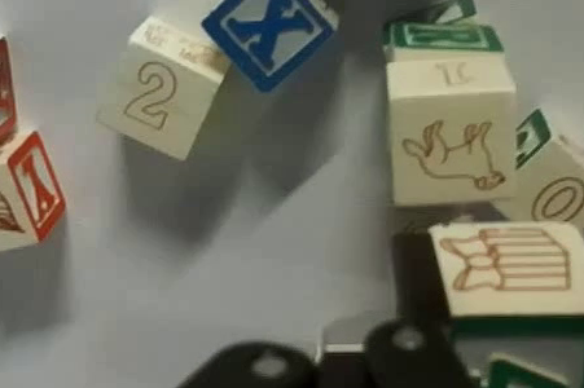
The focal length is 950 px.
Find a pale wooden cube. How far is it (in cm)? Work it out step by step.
Pixel: (168, 74)
Endpoints: (138, 142), (188, 32)
Apparent size = √((188 - 138)² + (142 - 32)²) = 121 px
True size ≈ 3.8 cm
Depth = focal length · true size / apparent size = 950 · 3.8 / 121 = 29.8 cm
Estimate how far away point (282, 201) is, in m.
0.333
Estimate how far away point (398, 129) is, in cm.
22.6
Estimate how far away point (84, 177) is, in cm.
33.1
